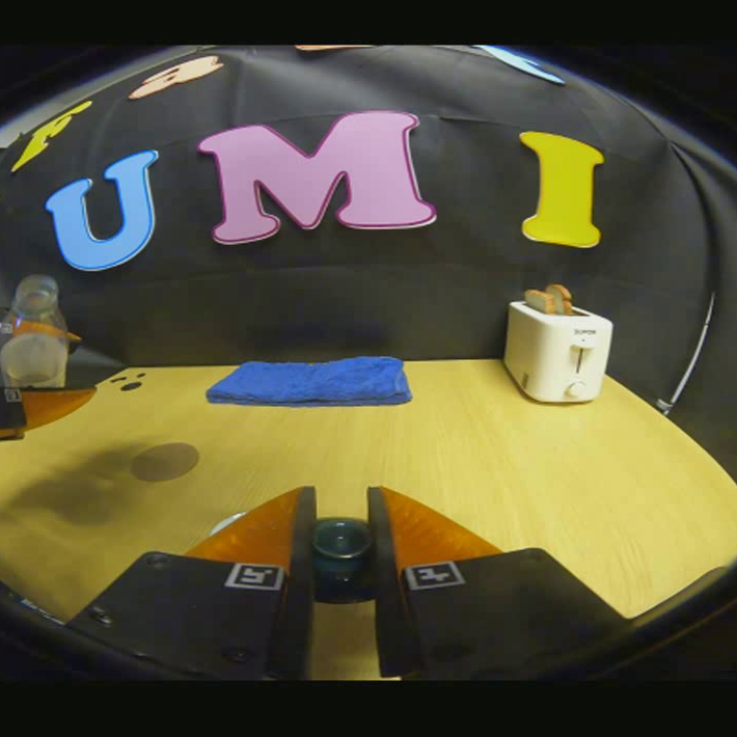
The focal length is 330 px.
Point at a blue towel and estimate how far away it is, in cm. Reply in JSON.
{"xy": [362, 380], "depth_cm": 61.3}
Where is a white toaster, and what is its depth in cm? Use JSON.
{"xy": [556, 351], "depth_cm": 42.6}
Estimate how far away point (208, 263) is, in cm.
62.3
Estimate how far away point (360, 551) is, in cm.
10.0
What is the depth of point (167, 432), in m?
0.514
